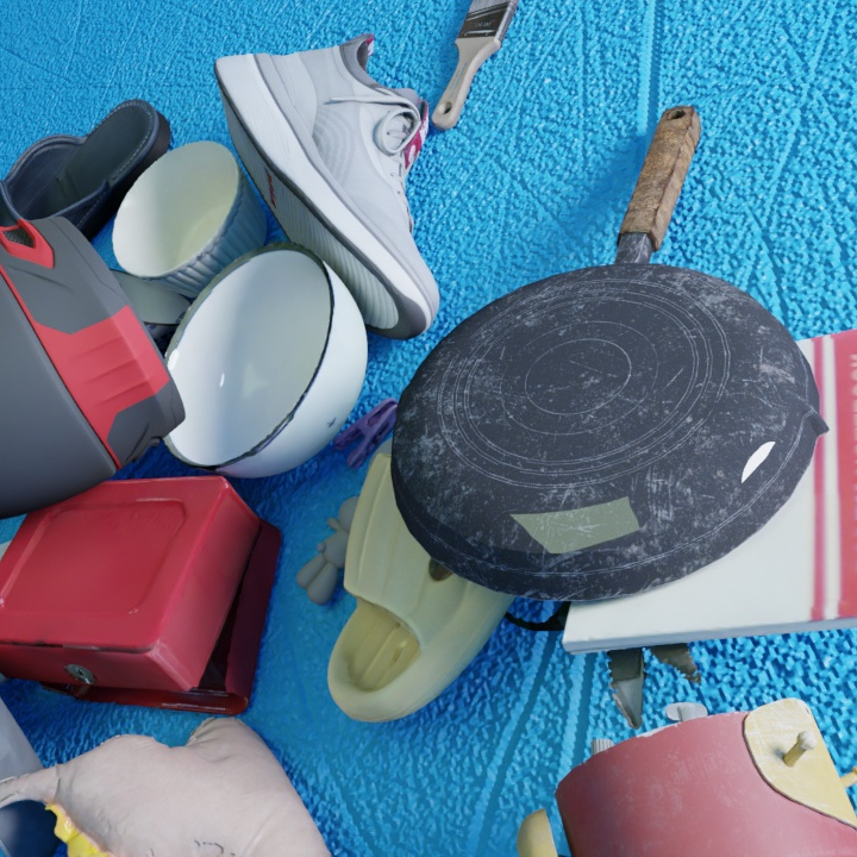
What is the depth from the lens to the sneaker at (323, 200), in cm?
73.6
